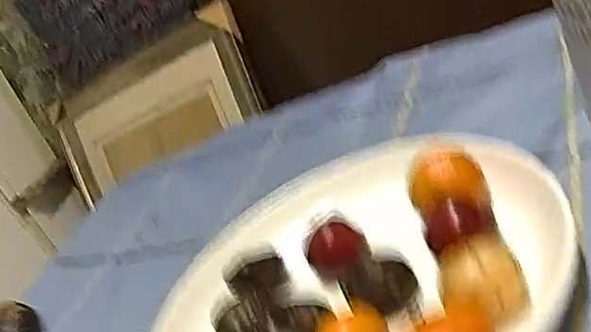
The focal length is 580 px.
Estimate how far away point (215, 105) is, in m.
1.28
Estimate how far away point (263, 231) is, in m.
0.42
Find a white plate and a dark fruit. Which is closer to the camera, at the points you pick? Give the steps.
White plate: at (359, 185), depth ≈ 41.1 cm
Dark fruit: at (334, 245), depth ≈ 34.4 cm
Compare the depths: 34.4 < 41.1
Closer: dark fruit
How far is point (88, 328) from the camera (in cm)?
49.0
